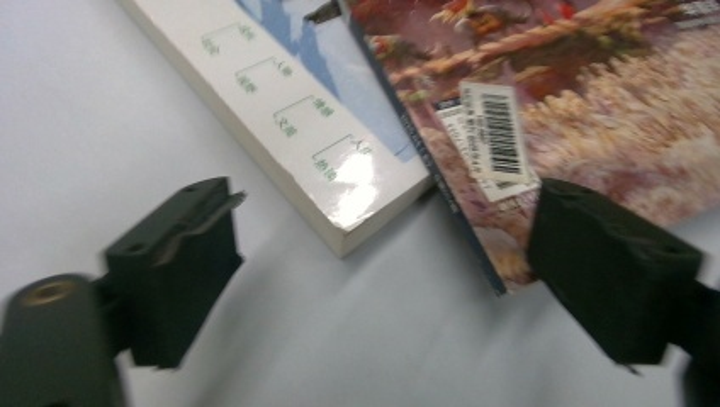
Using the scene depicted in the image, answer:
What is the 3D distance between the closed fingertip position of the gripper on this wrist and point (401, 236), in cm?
1.4

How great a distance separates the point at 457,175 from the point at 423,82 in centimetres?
3.8

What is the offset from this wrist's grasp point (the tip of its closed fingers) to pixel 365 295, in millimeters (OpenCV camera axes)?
(-7, 22, 2)

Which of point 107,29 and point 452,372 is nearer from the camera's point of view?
point 452,372

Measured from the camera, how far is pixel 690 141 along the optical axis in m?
0.127

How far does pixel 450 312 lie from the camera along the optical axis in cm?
11.5

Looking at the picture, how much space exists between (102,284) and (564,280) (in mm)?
95

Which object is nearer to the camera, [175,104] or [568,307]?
[568,307]

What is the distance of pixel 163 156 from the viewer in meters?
0.132

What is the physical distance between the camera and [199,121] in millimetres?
140

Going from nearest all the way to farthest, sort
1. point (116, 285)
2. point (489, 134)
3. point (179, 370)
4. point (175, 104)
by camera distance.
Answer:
1. point (116, 285)
2. point (179, 370)
3. point (489, 134)
4. point (175, 104)

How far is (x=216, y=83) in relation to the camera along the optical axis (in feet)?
0.413

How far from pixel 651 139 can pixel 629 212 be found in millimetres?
70

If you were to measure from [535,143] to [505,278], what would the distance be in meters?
0.050

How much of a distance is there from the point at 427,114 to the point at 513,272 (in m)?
0.057

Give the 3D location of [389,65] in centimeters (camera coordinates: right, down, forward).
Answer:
(1.1, -5.0, 13.2)

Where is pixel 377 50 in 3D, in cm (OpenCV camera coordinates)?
(0.7, -5.7, 13.6)

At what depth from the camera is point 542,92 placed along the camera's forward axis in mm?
132

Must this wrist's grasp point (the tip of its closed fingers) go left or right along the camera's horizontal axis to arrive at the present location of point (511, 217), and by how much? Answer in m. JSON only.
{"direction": "right", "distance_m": 0.036}

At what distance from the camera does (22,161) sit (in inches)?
4.95

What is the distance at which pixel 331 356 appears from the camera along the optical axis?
0.348ft

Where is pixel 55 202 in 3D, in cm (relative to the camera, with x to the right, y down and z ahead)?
(-10.0, 0.0, 12.0)

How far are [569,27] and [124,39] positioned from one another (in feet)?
0.609

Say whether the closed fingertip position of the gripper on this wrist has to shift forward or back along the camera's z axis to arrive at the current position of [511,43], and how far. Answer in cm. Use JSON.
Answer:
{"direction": "forward", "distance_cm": 2.8}

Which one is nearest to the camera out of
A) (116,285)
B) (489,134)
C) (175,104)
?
(116,285)

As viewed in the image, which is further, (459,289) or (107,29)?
(107,29)

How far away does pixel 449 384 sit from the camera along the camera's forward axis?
106 mm
